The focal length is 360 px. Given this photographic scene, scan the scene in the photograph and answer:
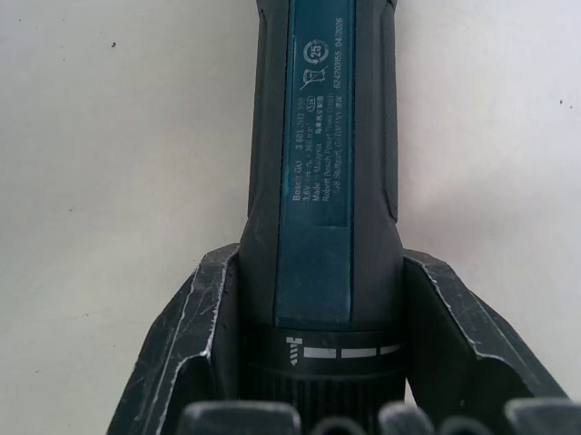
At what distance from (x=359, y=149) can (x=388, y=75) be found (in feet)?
0.073

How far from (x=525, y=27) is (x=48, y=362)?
0.175 metres

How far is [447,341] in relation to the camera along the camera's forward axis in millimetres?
65

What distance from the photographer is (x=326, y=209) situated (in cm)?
7.3

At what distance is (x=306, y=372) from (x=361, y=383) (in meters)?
0.011

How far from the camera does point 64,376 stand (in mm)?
101

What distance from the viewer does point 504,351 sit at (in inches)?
2.29

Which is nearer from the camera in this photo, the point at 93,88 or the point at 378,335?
the point at 378,335

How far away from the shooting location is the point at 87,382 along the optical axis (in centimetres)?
10.1

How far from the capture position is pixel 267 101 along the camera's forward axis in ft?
0.267

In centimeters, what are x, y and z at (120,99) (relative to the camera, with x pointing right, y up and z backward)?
(-5.3, 3.7, -11.0)

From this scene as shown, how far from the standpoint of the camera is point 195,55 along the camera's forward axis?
0.111 meters

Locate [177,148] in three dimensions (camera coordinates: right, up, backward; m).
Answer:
(-0.035, 0.021, -0.108)

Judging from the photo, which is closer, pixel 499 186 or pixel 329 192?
pixel 329 192

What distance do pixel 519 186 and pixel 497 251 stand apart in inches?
0.81

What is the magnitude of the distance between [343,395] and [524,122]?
0.095m

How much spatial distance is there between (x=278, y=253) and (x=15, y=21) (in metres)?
0.119

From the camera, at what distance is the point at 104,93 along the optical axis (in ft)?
0.363

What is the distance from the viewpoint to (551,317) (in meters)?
0.099

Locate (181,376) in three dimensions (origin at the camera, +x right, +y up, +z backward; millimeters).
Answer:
(-17, -25, -56)

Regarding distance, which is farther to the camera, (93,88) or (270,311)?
(93,88)
